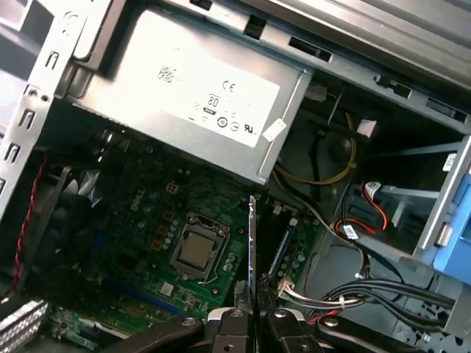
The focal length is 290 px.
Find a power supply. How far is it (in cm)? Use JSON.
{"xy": [139, 67], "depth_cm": 18.4}
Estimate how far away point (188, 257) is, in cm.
32.3
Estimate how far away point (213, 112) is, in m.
0.18
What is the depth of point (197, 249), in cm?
32.3
